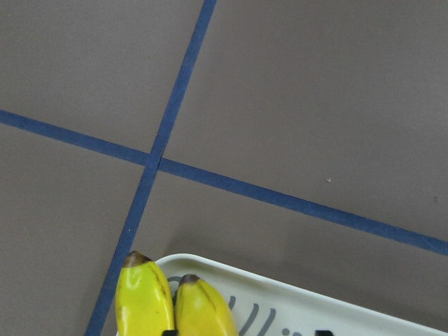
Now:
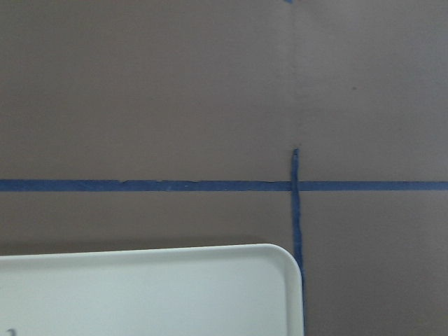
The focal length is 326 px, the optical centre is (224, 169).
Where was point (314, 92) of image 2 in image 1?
out of view
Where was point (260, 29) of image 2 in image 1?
out of view
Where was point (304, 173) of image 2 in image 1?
out of view
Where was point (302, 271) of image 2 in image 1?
out of view
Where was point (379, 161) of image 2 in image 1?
out of view
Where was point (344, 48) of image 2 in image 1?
out of view
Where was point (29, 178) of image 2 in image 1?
[374, 219]
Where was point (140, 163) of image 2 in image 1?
out of view
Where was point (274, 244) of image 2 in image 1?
out of view
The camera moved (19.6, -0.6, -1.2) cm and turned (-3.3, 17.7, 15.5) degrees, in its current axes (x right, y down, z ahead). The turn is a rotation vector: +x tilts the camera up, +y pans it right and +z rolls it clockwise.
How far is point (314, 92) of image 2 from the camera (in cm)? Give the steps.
Match in image 1: out of view, so can't triangulate
Depth by eye ≈ 35.0 cm
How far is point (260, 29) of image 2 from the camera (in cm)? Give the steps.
Match in image 1: out of view, so can't triangulate
Depth by eye ≈ 34.6 cm
